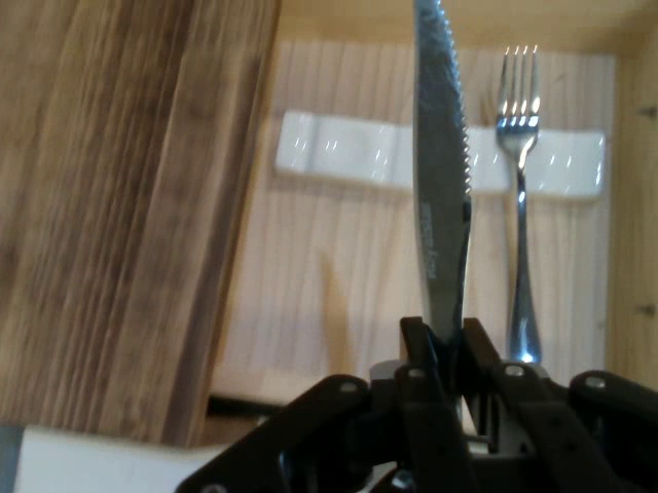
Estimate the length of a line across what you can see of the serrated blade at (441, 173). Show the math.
Real span ≈ 1.3 cm
Edges: (415, 174), (468, 172)
Apparent span = √((468 - 415)² + (174 - 172)²) = 53 px
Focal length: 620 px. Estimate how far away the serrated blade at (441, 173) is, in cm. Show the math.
Distance = focal length × real span / apparent span = 620 × 1.3 / 53 = 15.2 cm
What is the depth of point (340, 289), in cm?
43.4
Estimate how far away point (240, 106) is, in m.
0.358
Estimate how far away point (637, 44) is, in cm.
43.7
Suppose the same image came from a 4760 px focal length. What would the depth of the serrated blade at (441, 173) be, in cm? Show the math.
Distance = focal length × real span / apparent span = 4760 × 1.3 / 53 = 116.8 cm
